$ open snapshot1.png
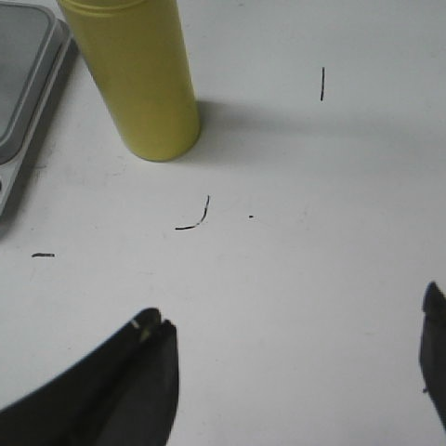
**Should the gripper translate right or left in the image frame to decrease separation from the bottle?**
Left.

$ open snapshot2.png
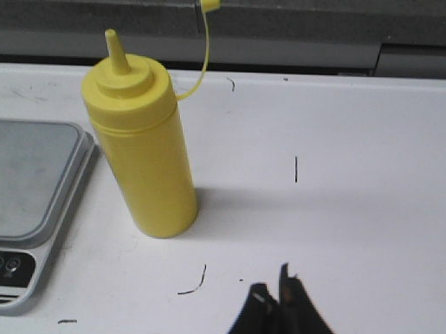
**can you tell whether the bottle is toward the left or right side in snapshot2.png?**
Left.

